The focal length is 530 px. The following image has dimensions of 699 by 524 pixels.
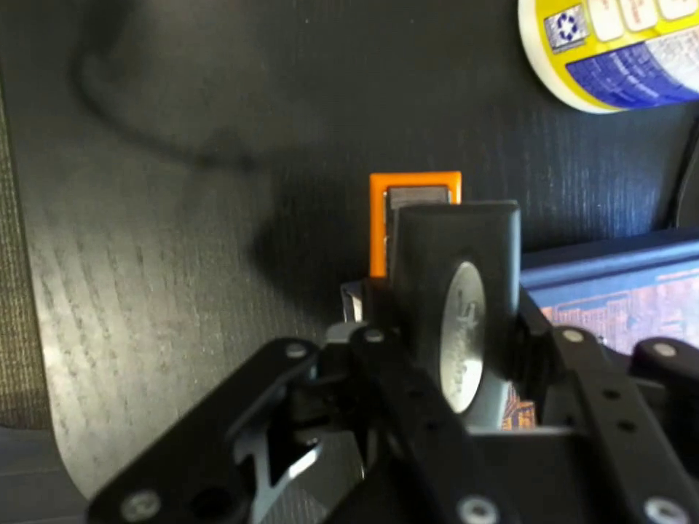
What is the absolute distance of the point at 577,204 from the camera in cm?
31.5

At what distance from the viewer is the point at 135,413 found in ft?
0.838

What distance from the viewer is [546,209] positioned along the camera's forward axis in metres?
0.310

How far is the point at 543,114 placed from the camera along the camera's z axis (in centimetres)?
30.1

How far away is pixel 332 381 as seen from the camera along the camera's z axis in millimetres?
119

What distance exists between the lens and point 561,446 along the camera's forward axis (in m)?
0.095

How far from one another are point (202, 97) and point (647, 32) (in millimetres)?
190

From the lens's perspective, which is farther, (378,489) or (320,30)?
(320,30)

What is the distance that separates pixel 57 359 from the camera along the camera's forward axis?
242 millimetres

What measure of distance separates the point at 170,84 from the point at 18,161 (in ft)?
0.237

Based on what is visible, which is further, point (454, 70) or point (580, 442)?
point (454, 70)

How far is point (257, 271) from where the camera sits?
0.264 meters

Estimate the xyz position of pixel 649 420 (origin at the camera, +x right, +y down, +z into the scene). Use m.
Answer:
(0.051, 0.027, 0.091)

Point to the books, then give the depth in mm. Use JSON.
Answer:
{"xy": [665, 298], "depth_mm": 287}

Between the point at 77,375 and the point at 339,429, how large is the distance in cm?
17.5

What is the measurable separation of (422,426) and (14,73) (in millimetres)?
229

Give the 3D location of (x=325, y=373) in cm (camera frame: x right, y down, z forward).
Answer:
(-0.6, 2.6, 12.3)

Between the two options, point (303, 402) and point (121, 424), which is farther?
point (121, 424)
